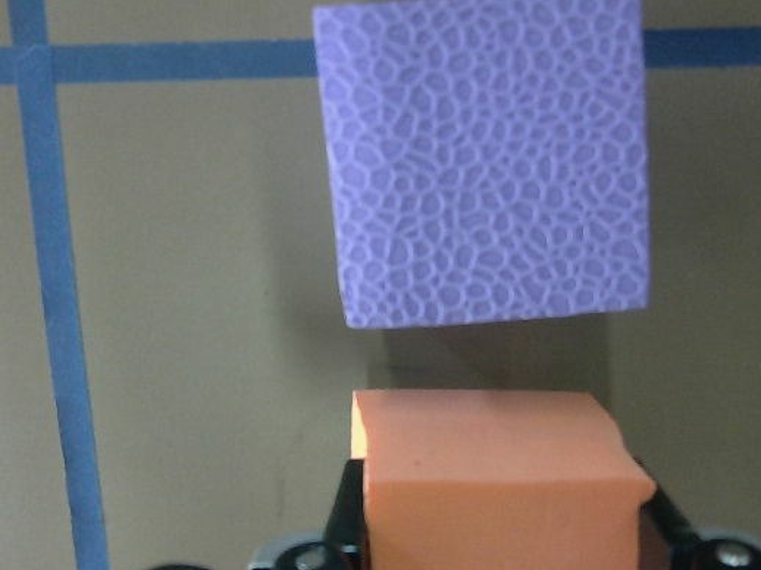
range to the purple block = 0.12 m
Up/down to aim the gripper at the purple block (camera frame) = Up
